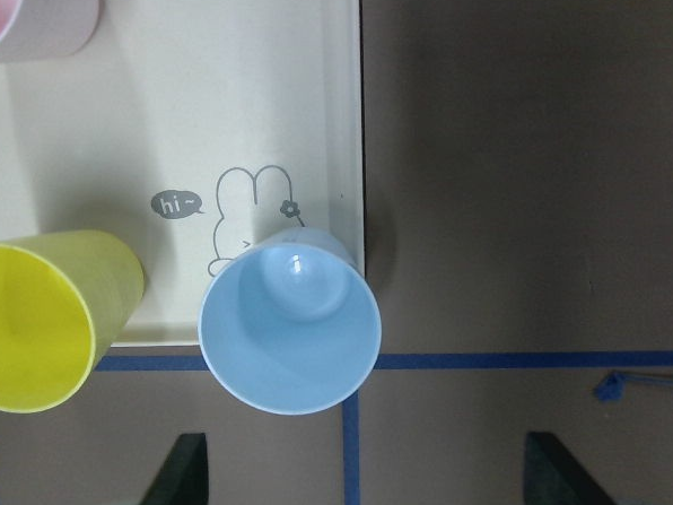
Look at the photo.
In the image, should the tray at pixel x=248, y=96 move up or down to reach the blue cup at pixel x=290, y=323? Down.
Would moving the gripper ahead by 5 centimeters leave its fingertips short of the blue cup at pixel x=290, y=323? Yes.
Hey, can you tell whether the tray at pixel x=248, y=96 is left or right of the gripper in this picture? Left.
